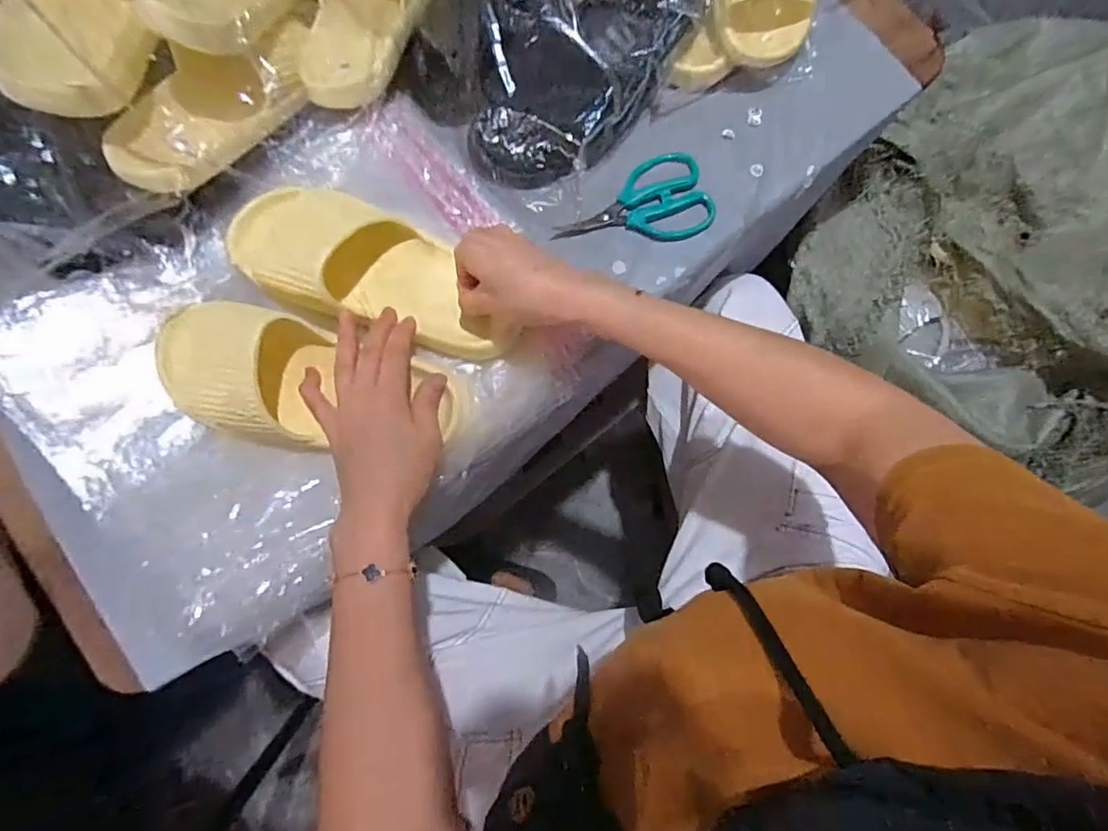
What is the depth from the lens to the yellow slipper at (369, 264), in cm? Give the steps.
Opposite edges: (226, 252), (512, 337)
True size across the line of sight ≈ 25.4 cm
Size in pixels = √((512 - 226)² + (337 - 252)²) = 298 px
Focal length ≈ 560 px
Depth = focal length × true size / size in pixels = 560 × 25.4 / 298 = 47.7 cm
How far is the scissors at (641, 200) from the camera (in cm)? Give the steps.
Opposite edges: (551, 237), (699, 172)
True size across the line of sight ≈ 15.4 cm
Size in pixels = √((699 - 551)² + (237 - 172)²) = 162 px
Depth = focal length × true size / size in pixels = 560 × 15.4 / 162 = 53.2 cm
